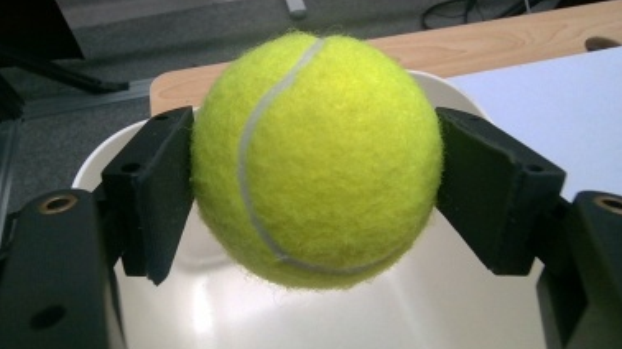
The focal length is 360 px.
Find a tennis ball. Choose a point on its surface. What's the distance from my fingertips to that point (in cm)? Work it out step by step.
Where the fingertips would meet: at (304, 147), depth ≈ 10.8 cm
Tennis ball: at (316, 142), depth ≈ 8.3 cm
Forward = object depth - fingertip depth = 8.3 - 10.8 = -2.5 cm
Right of the fingertips ≈ 0.2 cm
Down from the fingertips ≈ 0.0 cm
Distance = sqrt(forward^2 + right^2 + down^2) = sqrt((-2.5)^2 + 0.2^2 + 0.0^2) = 2.5 cm
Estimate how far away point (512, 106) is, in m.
0.354
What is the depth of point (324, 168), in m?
0.083
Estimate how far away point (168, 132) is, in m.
0.093
